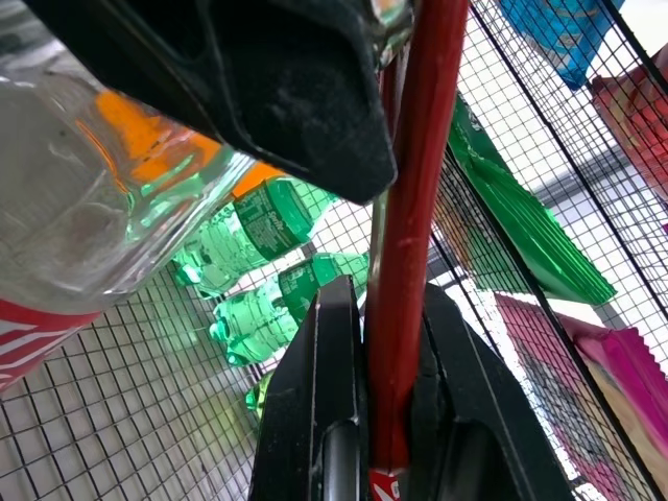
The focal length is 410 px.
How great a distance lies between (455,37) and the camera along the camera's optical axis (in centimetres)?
5.5

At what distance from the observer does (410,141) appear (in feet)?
0.186

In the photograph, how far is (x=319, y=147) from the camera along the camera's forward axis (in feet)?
0.169

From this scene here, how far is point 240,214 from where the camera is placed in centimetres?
32.5

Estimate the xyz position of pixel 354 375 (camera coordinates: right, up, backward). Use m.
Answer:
(0.004, -0.019, -0.064)

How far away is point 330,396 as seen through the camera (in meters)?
0.061

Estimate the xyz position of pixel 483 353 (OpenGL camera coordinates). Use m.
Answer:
(0.026, -0.017, -0.069)

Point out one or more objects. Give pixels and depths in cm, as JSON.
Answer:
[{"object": "red handle", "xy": [411, 210], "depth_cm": 5.8}]

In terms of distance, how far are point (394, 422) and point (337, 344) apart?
1.5 cm

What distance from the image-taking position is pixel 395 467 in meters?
0.064

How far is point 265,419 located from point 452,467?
0.095 ft

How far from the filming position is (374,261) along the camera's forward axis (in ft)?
0.205

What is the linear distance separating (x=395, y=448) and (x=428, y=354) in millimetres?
16

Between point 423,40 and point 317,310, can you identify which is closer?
point 423,40

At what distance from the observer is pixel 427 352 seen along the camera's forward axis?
0.069 metres

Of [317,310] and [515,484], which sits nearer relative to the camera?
[515,484]
